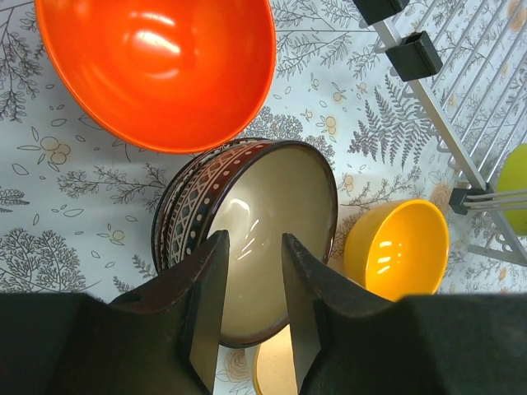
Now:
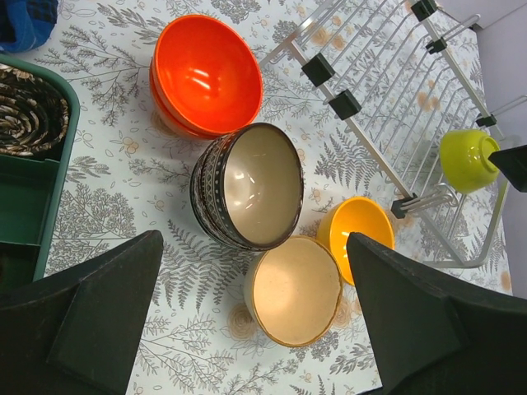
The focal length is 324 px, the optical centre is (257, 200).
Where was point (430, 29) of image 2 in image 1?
out of view
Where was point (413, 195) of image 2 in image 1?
[485, 186]
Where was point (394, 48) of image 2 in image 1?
out of view
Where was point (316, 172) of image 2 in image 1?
[351, 149]
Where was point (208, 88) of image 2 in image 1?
[176, 52]
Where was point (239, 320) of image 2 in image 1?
[239, 359]
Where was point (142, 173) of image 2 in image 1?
[83, 193]
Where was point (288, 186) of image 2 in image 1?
[313, 218]
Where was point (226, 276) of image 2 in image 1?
hidden
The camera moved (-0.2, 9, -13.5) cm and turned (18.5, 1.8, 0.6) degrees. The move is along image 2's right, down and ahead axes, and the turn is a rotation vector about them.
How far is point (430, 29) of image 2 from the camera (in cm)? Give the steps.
Same point in image 1: out of view, so can't triangulate
Depth by eye ≈ 54.2 cm
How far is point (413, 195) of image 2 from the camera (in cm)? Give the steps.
Same point in image 1: (485, 186)
Lens distortion: small
Without the rotation = (485, 186) rotated by (-18.5, -1.8, -0.6) degrees = (479, 290)
Disparity in y = 290 - 195 = 95 px
Pixels from centre = 290 - 200 = 90 px
Depth = (focal length * move down - pixels from centre * move ahead) / disparity = (324 * 9 - 90 * (-13.5)) / 95 = (2916 - (-1215)) / 95 = 4131 / 95 = 43.5 cm
